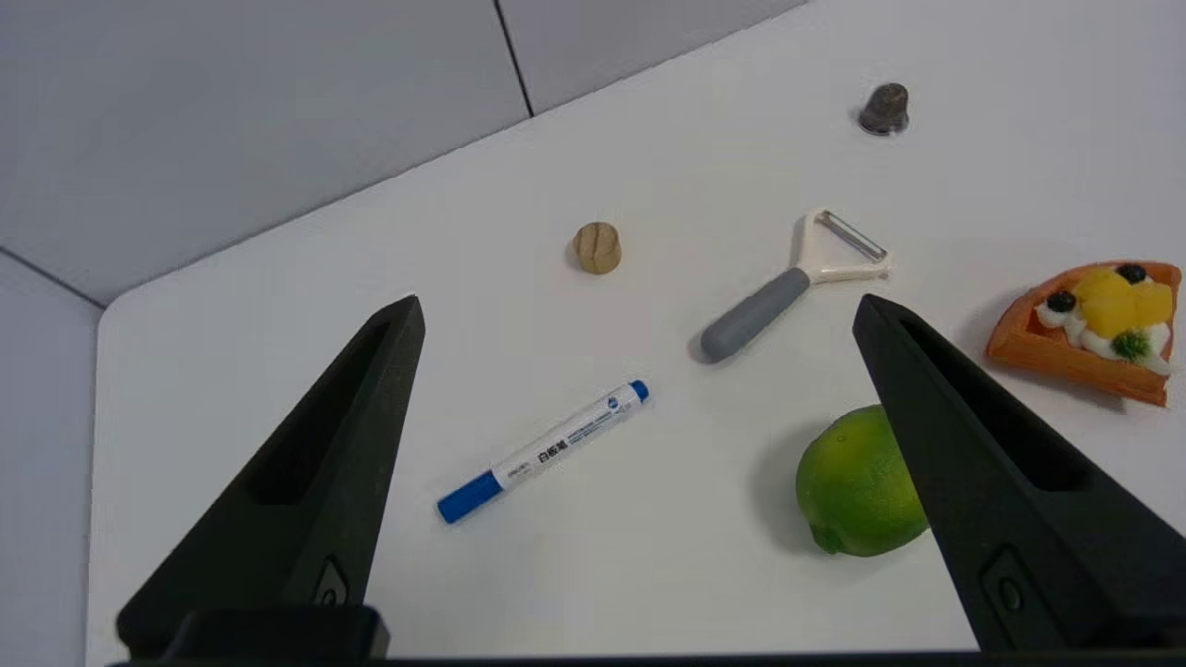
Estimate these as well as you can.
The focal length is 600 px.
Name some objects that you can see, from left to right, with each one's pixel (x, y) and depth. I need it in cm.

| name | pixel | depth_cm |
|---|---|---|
| small wooden cylinder | [597, 246] | 41.9 |
| blue and white marker | [614, 408] | 36.6 |
| gray vegetable peeler | [740, 324] | 37.2 |
| green lime | [857, 496] | 27.7 |
| toy waffle cake | [1104, 326] | 30.8 |

